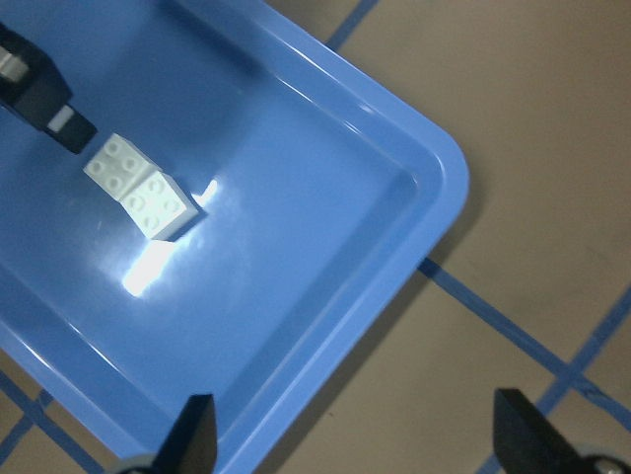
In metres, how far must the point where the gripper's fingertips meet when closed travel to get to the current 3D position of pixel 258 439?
0.12

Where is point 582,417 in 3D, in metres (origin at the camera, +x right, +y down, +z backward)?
(0.155, 0.105, -0.267)

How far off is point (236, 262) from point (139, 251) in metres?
0.07

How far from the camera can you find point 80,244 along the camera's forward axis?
30.9 cm

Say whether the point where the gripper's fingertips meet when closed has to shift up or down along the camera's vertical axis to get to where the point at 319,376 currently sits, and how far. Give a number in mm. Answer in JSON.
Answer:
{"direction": "down", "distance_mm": 20}

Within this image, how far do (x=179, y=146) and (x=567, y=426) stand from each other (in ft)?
0.97

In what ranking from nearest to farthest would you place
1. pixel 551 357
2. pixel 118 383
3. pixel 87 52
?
pixel 551 357 → pixel 118 383 → pixel 87 52

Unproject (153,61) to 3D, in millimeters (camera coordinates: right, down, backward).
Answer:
(-112, -119, -312)

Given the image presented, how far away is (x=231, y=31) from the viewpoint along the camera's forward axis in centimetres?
30.1

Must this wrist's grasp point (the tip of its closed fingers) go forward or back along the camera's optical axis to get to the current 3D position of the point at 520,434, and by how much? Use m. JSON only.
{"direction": "back", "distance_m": 0.035}

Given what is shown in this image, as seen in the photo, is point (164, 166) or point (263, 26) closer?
point (263, 26)

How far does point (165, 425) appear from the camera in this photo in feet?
0.94

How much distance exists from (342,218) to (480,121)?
0.10m

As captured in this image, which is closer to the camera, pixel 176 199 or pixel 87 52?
pixel 176 199

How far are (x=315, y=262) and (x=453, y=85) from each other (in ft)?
0.46

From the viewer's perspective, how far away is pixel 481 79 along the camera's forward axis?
11.28 inches

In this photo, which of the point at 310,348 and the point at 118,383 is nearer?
the point at 310,348

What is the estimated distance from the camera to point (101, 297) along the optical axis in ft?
1.00

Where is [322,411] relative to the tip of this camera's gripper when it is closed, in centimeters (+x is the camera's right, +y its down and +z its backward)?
(-0.8, 5.0, -12.5)

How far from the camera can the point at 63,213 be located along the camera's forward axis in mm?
313

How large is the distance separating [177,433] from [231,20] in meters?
0.25

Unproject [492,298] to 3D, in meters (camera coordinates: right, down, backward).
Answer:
(0.106, 0.037, -0.277)

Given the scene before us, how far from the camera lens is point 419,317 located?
0.28 meters

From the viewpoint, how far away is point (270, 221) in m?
0.29

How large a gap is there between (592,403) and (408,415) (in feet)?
0.35

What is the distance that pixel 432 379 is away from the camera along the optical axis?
0.912ft

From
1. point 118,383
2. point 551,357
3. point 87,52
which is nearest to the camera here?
point 551,357
